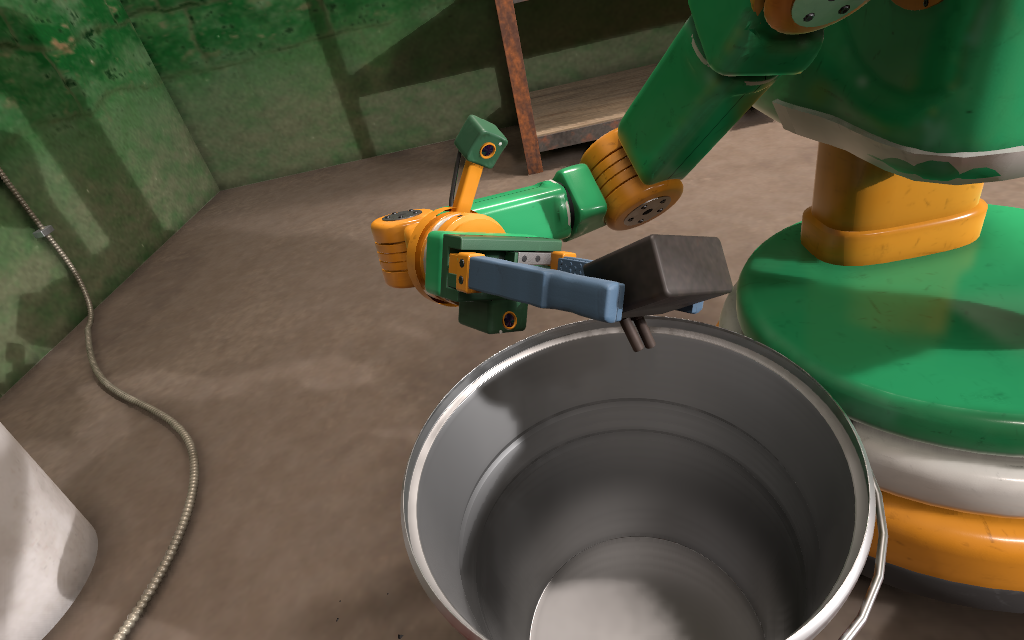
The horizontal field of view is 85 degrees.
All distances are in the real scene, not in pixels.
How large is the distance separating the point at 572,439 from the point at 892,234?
1.177ft

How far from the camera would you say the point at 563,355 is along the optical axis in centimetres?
47.1

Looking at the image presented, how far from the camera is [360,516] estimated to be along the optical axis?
0.674 m

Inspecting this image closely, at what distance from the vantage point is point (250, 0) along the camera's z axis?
168.2 cm

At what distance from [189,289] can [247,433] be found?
66.5cm

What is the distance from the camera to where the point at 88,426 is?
0.950 metres

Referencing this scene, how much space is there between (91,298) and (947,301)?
165.1cm

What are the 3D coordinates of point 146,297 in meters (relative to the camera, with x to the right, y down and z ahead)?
(-0.889, -0.055, 1.353)

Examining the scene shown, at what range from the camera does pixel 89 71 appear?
1.492 m

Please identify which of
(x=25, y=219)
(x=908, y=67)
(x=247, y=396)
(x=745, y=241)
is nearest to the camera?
(x=908, y=67)

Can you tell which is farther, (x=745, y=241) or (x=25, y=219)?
(x=25, y=219)

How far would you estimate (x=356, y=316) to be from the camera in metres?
1.070

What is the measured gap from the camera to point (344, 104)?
186.0cm

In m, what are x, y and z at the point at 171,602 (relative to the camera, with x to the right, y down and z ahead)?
(-0.385, 0.319, 0.629)

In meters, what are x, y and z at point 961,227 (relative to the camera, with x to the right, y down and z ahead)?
(0.424, -0.087, 0.525)

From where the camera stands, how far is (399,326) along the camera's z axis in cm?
100.9

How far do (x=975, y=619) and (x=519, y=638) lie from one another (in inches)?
14.85

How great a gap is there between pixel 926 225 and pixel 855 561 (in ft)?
1.317

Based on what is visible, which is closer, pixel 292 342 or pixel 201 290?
pixel 292 342

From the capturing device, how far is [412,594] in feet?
1.892

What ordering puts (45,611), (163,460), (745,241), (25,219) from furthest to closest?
(25,219) → (745,241) → (163,460) → (45,611)

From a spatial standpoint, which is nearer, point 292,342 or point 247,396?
point 247,396

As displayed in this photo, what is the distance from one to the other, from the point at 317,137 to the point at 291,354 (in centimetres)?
117.6
